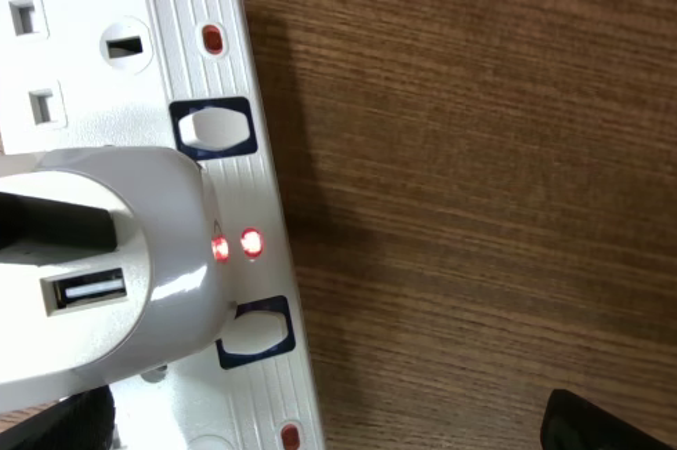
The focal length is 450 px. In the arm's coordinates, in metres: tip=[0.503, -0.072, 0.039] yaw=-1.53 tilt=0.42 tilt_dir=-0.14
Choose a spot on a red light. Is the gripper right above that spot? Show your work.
Red light: pixel (252, 239)
Going straight down, the gripper lands at: (320, 374)
Offset right in the picture: about -0.019 m
Offset up in the picture: about 0.036 m
Picture right, in the arm's axes = (cos(yaw), sin(yaw)) = (cos(-1.53), sin(-1.53)) = (0.041, -0.999)
Picture up, in the arm's axes = (-sin(yaw), cos(yaw)) = (0.999, 0.041)
Move = offset right * picture right + offset up * picture up = -0.019 * (0.041, -0.999) + 0.036 * (0.999, 0.041) = (0.035, 0.020) m
Target = tip + move = (0.503, -0.072) + (0.035, 0.020) = (0.538, -0.052) m
Distance to move = sqrt(0.035^2 + 0.020^2) = 0.040 m
Lined up (within 0.02 m)? 0.040 >= 0.02, so no
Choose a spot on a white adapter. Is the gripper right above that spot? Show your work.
White adapter: pixel (18, 336)
Going straight down, the gripper lands at: (320, 374)
Offset right in the picture: about -0.056 m
Offset up in the picture: about 0.018 m
Picture right, in the arm's axes = (cos(yaw), sin(yaw)) = (cos(-1.53), sin(-1.53)) = (0.041, -0.999)
Picture up, in the arm's axes = (-sin(yaw), cos(yaw)) = (0.999, 0.041)
Move = offset right * picture right + offset up * picture up = -0.056 * (0.041, -0.999) + 0.018 * (0.999, 0.041) = (0.016, 0.057) m
Target = tip + move = (0.503, -0.072) + (0.016, 0.057) = (0.519, -0.015) m
Distance to move = sqrt(0.016^2 + 0.057^2) = 0.059 m
Lined up (within 0.02 m)? 0.059 >= 0.02, so no
